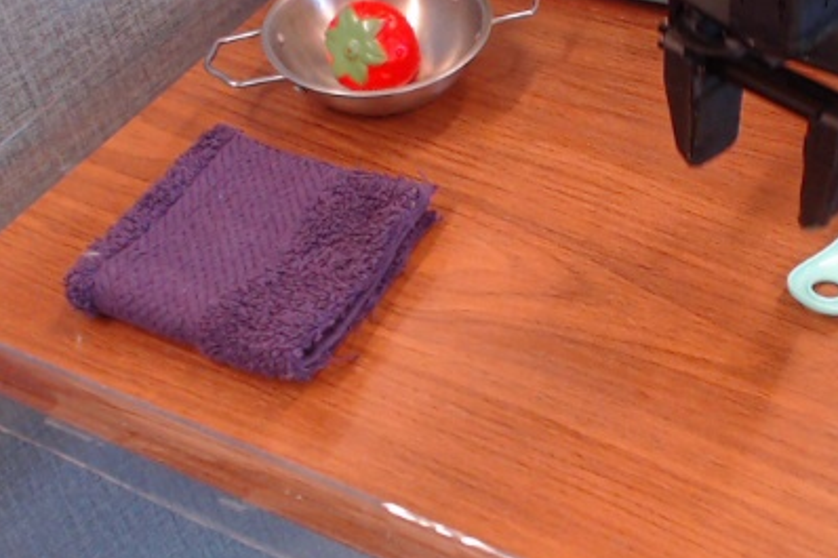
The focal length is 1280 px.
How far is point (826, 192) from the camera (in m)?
0.425
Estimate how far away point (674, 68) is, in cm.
45.1
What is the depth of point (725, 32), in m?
0.455
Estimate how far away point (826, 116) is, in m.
0.409
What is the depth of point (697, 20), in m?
0.448
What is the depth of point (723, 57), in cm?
44.4
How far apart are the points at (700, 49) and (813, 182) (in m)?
0.063
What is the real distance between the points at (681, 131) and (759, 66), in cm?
4.3
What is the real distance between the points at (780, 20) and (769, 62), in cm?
3.4
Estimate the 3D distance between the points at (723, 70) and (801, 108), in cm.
3.5
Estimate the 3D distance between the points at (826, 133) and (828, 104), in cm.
1.3
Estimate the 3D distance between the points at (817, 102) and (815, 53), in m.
0.018
